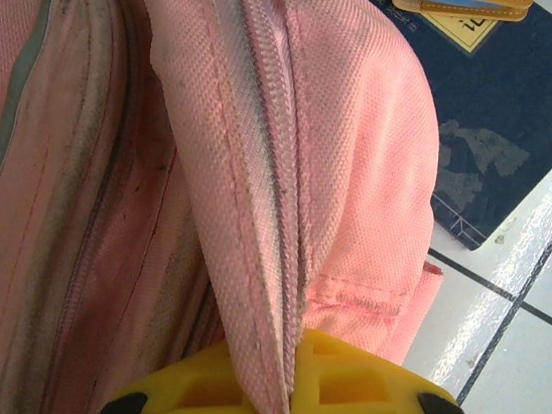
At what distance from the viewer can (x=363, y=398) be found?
7.0 centimetres

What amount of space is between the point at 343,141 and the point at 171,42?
0.036m

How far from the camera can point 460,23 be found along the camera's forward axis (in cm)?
23.6

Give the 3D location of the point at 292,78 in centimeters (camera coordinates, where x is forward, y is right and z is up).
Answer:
(7.6, 0.3, 2.4)

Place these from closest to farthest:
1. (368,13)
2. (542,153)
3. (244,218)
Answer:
(244,218) → (368,13) → (542,153)

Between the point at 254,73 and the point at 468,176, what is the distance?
0.202m

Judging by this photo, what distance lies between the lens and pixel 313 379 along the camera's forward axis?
6.7cm

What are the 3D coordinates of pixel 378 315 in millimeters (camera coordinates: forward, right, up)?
(106, 27, -29)

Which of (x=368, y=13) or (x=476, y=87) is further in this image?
(x=476, y=87)

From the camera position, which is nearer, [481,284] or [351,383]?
[351,383]

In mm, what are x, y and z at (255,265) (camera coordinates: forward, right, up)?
(61, -3, -9)

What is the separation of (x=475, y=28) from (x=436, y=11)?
0.025m

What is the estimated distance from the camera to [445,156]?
235 millimetres

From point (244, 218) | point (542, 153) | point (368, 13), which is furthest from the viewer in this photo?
point (542, 153)

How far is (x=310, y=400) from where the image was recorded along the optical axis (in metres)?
0.061

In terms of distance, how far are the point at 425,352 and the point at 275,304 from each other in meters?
0.209

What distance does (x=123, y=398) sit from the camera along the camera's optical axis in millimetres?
62

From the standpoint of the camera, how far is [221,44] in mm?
68

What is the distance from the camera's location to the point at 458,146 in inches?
9.24

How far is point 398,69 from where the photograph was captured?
0.307 ft

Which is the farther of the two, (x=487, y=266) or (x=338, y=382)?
(x=487, y=266)

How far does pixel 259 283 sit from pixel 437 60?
22.4 cm

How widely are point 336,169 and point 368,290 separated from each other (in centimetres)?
4.0
